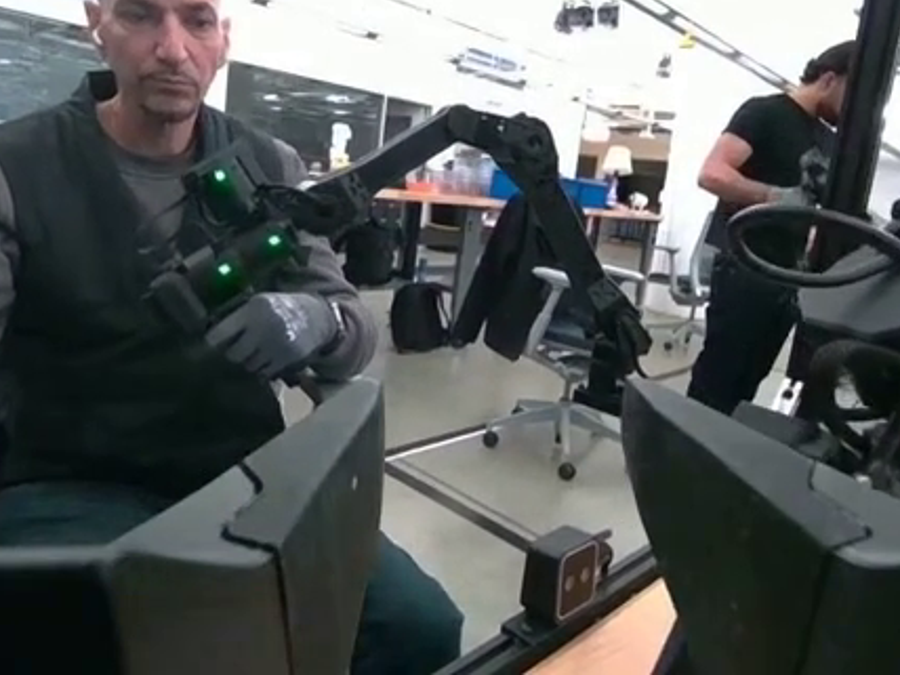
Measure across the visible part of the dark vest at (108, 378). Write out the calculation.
Physical span ≈ 37.2 cm
Edges: (6, 181), (169, 494)
Apparent span = √((169 - 6)² + (494 - 181)²) = 353 px
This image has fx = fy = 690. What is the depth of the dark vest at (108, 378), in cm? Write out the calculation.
Distance from the camera = focal length · physical span / apparent span = 690 · 37.2 / 353 = 72.7 cm
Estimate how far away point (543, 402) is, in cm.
343.6
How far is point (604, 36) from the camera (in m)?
5.391
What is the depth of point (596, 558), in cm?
45.1
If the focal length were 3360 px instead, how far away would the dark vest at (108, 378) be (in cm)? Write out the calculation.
Distance from the camera = focal length · physical span / apparent span = 3360 · 37.2 / 353 = 354.1 cm
